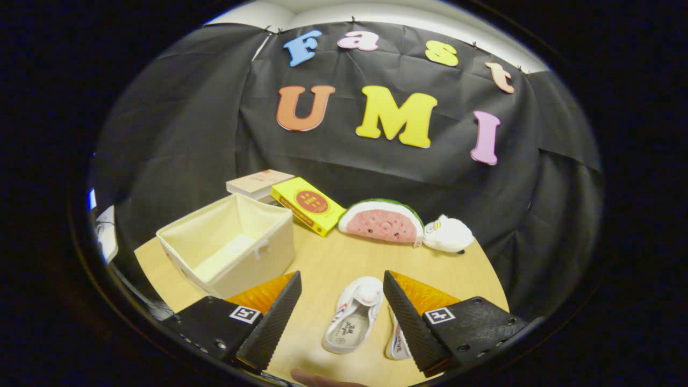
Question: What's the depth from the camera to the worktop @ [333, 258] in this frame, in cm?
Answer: Its depth is about 44.4 cm.

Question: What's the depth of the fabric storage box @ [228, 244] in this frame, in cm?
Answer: Its depth is about 36.7 cm.

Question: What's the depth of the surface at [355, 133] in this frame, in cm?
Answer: Its depth is about 75.2 cm.

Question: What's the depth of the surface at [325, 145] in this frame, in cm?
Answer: Its depth is about 80.1 cm.

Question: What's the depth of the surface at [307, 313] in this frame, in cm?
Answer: Its depth is about 25.3 cm.

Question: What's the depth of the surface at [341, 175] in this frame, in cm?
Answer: Its depth is about 82.8 cm.

